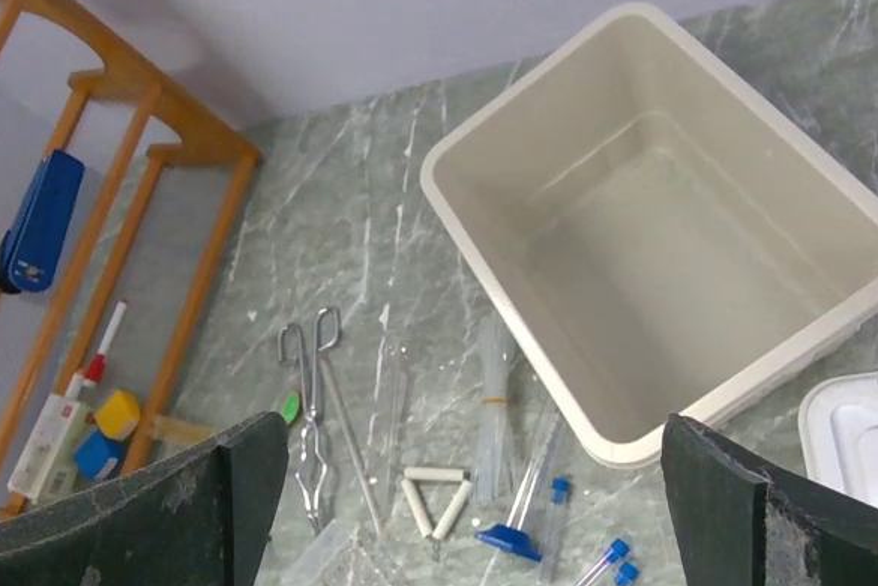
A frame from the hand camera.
(1) how far is the beige bin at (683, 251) off the gripper centerline, left or right? Roughly is fine. Don't use digits.
Solution: Right six inches.
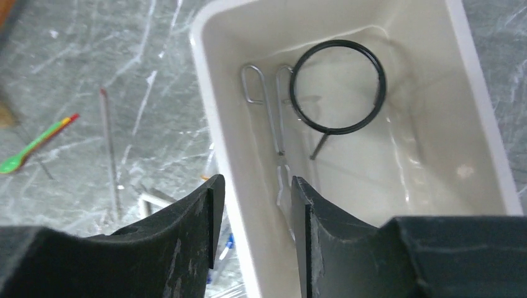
(2) how far is the beige bin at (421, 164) off the gripper centerline, left or right? Roughly is fine. Don't use digits.
Solution: Right seven inches.
